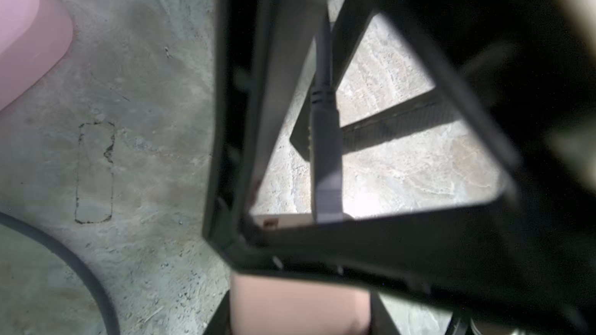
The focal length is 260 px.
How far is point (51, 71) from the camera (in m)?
0.151
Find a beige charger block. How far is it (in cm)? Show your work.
Pixel: (297, 316)
Endpoints: (230, 324), (369, 325)
Apparent size = √((369 − 230)² + (325 − 324)²) = 139 px
Actual size ≈ 4.0 cm
Depth = focal length × actual size ÷ apparent size = 260 × 4.0 ÷ 139 = 7.5 cm
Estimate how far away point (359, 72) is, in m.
0.190
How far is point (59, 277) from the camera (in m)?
0.141
